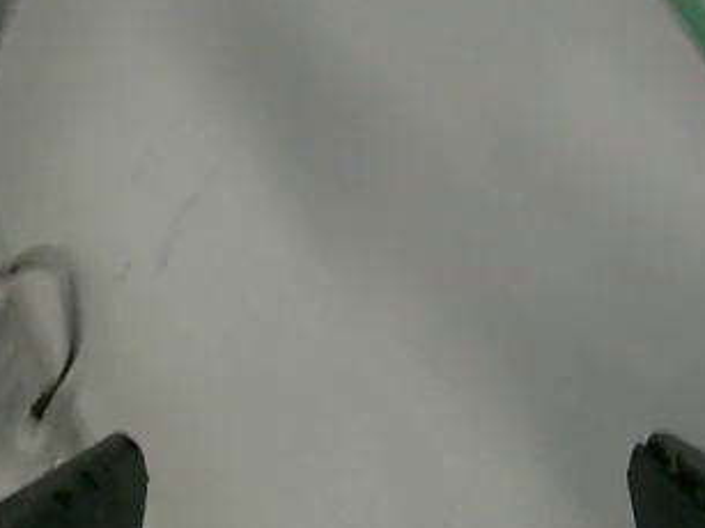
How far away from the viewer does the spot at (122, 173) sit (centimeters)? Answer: 50.7
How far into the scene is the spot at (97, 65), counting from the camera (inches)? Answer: 21.3
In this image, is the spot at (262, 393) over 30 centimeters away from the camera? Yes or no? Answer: yes
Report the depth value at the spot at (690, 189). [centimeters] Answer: 27.0
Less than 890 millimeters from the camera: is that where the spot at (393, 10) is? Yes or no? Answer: yes
